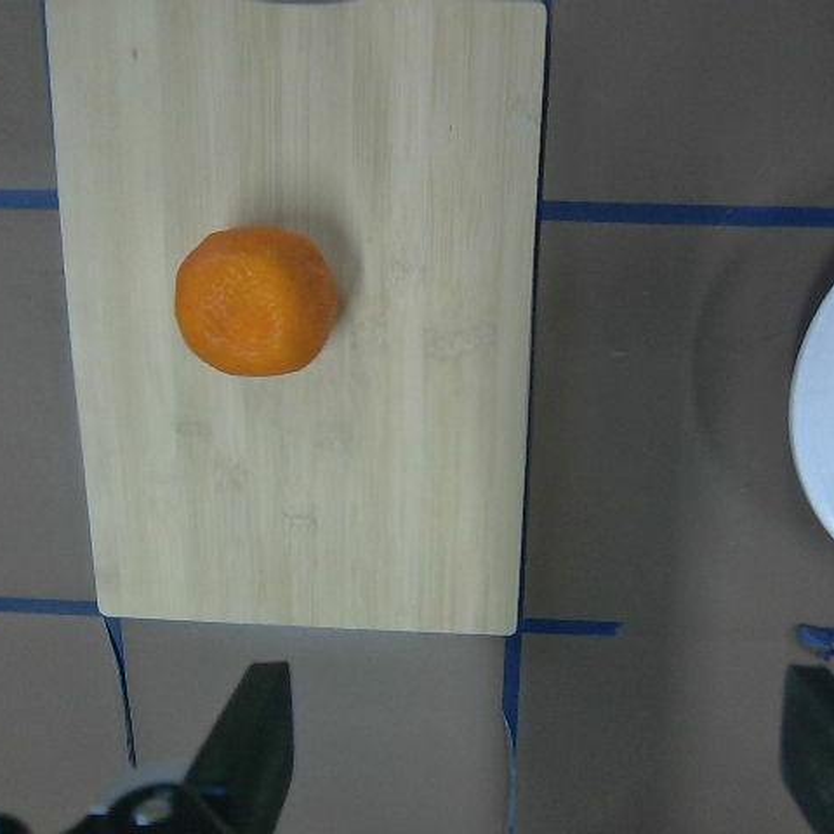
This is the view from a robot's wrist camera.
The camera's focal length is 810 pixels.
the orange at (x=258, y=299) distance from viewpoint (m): 0.357
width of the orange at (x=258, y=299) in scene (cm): 7.4
